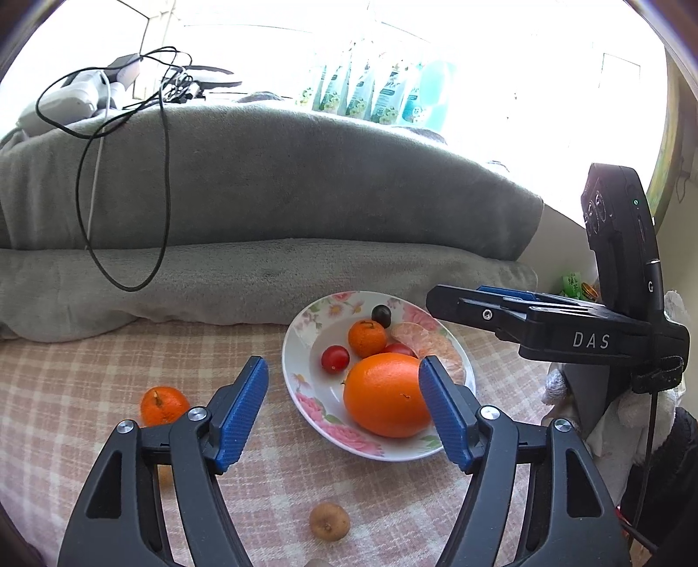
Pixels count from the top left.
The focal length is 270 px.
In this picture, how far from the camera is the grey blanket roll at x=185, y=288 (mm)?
203 millimeters.
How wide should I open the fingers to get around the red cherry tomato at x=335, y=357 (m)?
0.025 meters.
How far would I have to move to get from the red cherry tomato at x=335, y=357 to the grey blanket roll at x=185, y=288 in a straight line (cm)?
14.4 centimeters.
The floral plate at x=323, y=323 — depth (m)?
0.256 meters.
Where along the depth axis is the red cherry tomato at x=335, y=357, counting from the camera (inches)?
8.9 inches.
